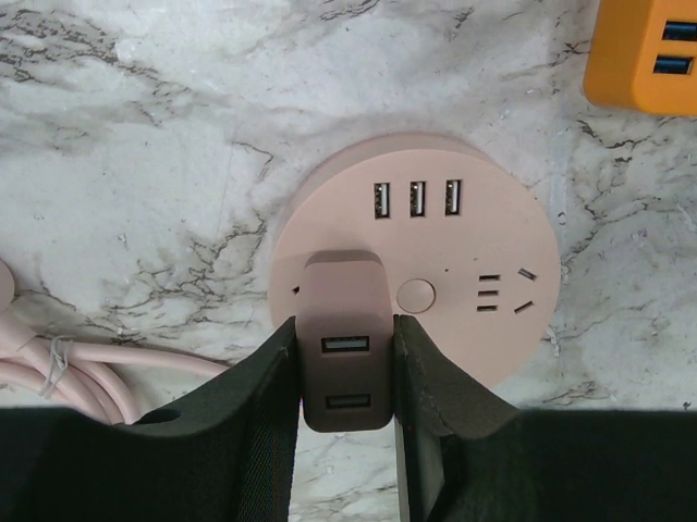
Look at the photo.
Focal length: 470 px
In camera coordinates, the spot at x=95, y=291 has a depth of 201mm.
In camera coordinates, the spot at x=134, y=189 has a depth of 184mm.
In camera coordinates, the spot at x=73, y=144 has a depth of 176mm.
